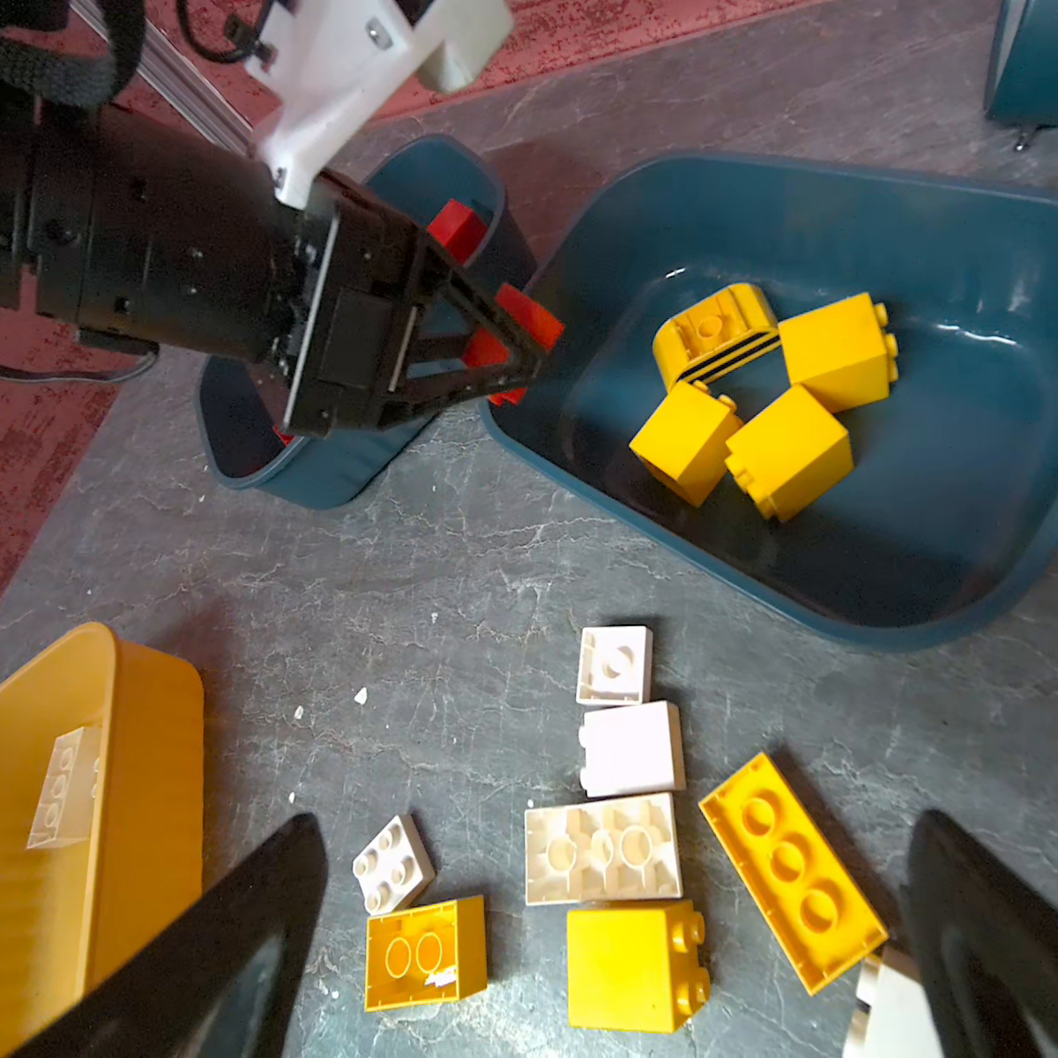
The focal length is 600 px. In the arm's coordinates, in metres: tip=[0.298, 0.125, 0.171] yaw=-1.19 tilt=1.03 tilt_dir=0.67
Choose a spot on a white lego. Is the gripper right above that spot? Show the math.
White lego: pixel (600, 850)
Going straight down, the gripper lands at: (777, 851)
Gap right in the picture ≈ -0.066 m
Gap up in the picture ≈ 0.002 m
Picture right, in the arm's axes = (cos(yaw), sin(yaw)) = (cos(-1.19), sin(-1.19)) = (0.372, -0.928)
Picture up, in the arm's axes = (-sin(yaw), cos(yaw)) = (0.928, 0.372)
Move = gap right × picture right + gap up × picture up = -0.066 × (0.372, -0.928) + 0.002 × (0.928, 0.372) = (-0.023, 0.062) m
Target = tip + move = (0.298, 0.125) + (-0.023, 0.062) = (0.275, 0.187) m
Distance to move = √((-0.023)² + 0.062²) = 0.066 m
Lined up (within 0.02 m)? 0.066 ≥ 0.02, so no
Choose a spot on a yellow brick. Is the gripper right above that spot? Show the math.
Yellow brick: pixel (788, 453)
Going straight down, the gripper lands at: (777, 851)
Gap right in the picture ≈ 0.029 m
Gap up in the picture ≈ 0.133 m
Picture right, in the arm's axes = (cos(yaw), sin(yaw)) = (cos(-1.19), sin(-1.19)) = (0.372, -0.928)
Picture up, in the arm's axes = (-sin(yaw), cos(yaw)) = (0.928, 0.372)
Move = gap right × picture right + gap up × picture up = 0.029 × (0.372, -0.928) + 0.133 × (0.928, 0.372) = (0.134, 0.023) m
Target = tip + move = (0.298, 0.125) + (0.134, 0.023) = (0.432, 0.148) m
Distance to move = √(0.134² + 0.023²) = 0.136 m
Lined up (within 0.02 m)? 0.136 ≥ 0.02, so no
